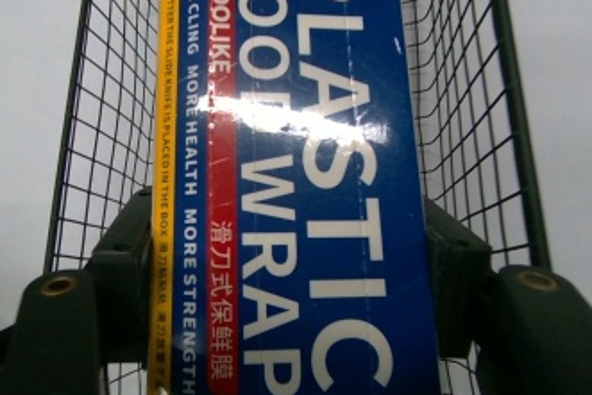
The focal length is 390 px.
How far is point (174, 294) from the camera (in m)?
0.062
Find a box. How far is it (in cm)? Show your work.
Pixel: (292, 308)
Edges: (154, 181), (417, 181)
Apparent size = 417 - 154 = 263 px
Physical size ≈ 4.5 cm
Distance = focal length × physical size / apparent size = 390 × 4.5 / 263 = 6.7 cm
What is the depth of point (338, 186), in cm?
6.5
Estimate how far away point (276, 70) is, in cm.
6.9
